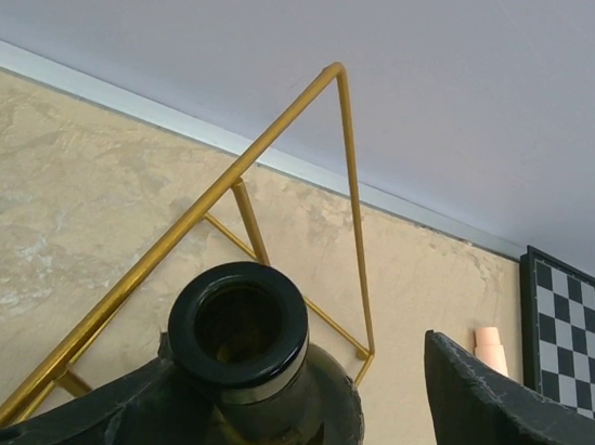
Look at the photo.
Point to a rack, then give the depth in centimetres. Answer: (204, 208), 16 centimetres
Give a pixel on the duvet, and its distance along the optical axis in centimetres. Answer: Not in this picture.
